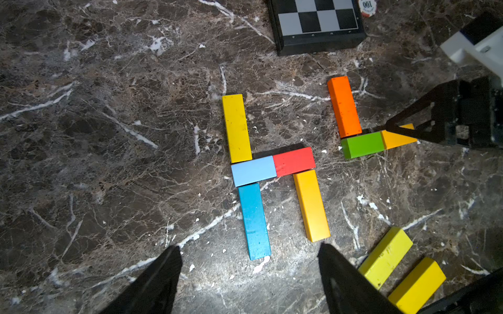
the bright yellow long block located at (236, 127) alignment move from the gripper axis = left 1.5 cm, then up 0.6 cm
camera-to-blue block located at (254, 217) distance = 23.6 cm
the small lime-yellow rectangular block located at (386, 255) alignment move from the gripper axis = right 20.4 cm, then down 15.4 cm
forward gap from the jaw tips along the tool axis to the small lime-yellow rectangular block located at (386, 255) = 10.3 cm
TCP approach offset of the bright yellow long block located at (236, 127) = 17.3 cm
